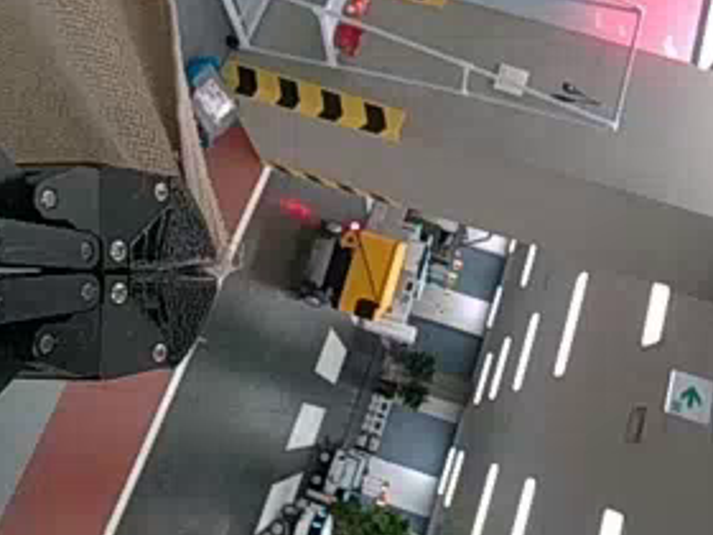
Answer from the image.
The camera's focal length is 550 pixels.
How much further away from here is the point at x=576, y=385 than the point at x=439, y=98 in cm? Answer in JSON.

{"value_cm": 318}

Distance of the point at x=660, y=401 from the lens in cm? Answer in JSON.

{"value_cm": 337}

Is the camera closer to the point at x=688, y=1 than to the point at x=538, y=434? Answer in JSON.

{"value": true}

